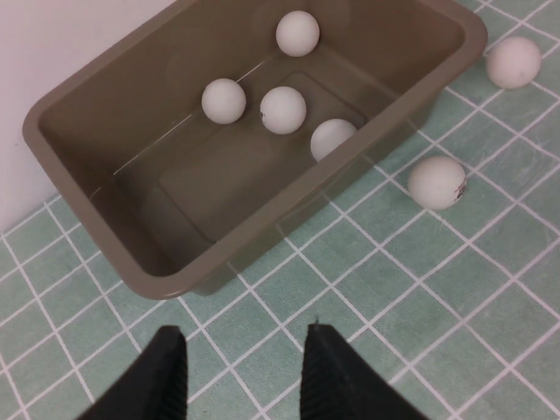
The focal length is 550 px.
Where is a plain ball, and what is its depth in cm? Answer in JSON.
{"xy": [514, 59], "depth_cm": 43.4}
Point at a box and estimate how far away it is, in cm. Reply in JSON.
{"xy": [179, 186], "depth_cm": 49.5}
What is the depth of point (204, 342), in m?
0.42
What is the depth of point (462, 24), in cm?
39.0
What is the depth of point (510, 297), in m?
0.38
